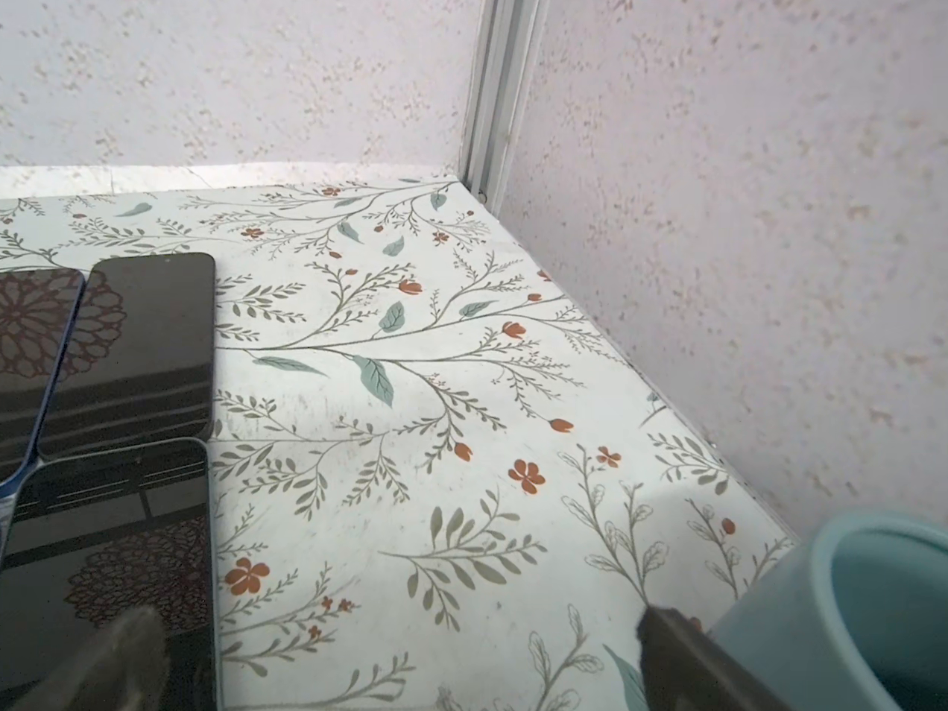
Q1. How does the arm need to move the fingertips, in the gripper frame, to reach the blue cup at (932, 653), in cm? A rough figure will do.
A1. 16 centimetres to the right, 6 centimetres down, 4 centimetres forward.

